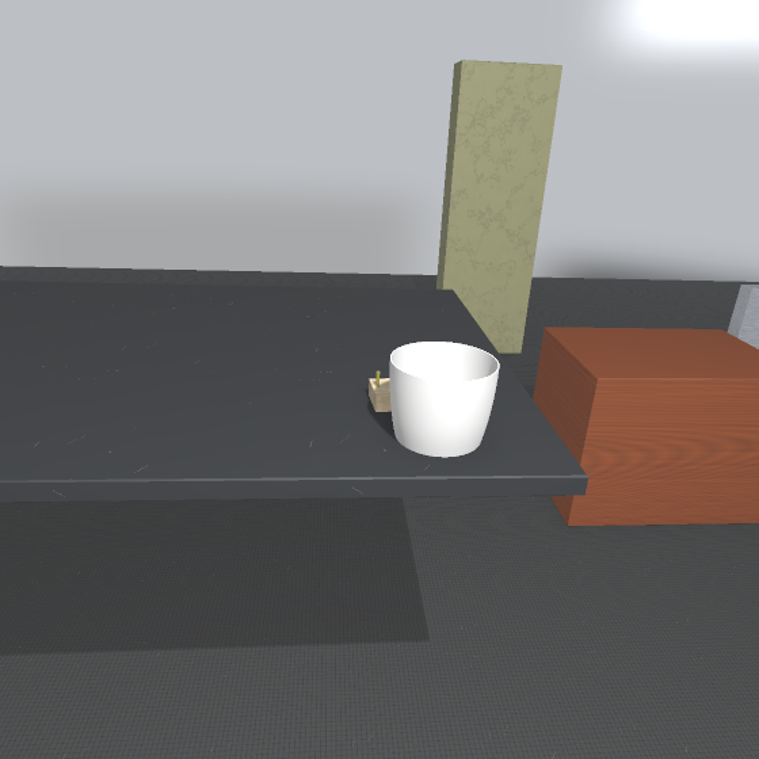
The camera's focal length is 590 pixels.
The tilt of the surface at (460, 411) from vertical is 4 degrees.
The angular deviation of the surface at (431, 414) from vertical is 5 degrees.
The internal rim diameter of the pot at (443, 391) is 14 cm.
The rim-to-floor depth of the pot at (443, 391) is 10 cm.
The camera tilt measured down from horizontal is 24 degrees.
